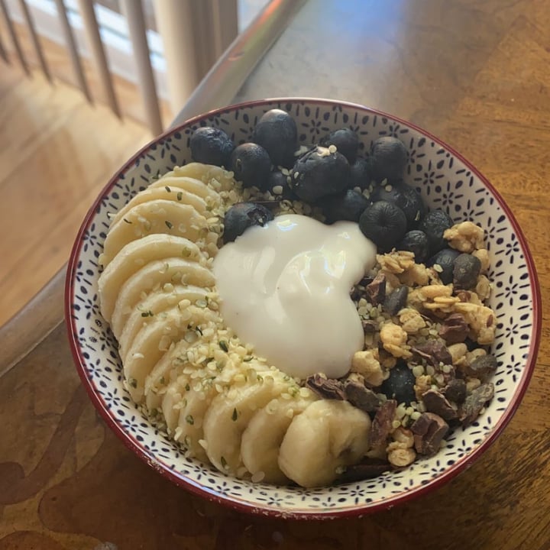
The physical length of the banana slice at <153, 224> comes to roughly 0.032 m.
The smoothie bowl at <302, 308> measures 0.150 m across.
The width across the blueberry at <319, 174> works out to 0.021 m.
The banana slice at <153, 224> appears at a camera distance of 0.325 m.
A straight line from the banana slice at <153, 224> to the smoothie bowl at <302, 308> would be 0.056 m long.
